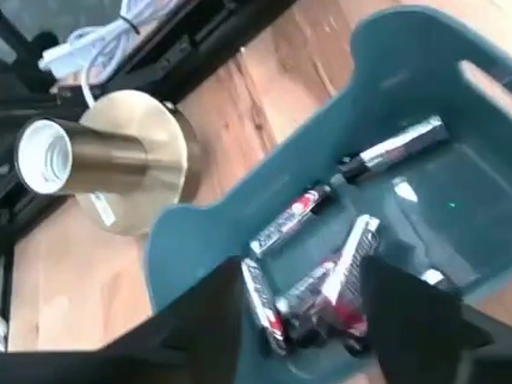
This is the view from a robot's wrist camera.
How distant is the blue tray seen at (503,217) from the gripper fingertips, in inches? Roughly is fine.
4 in
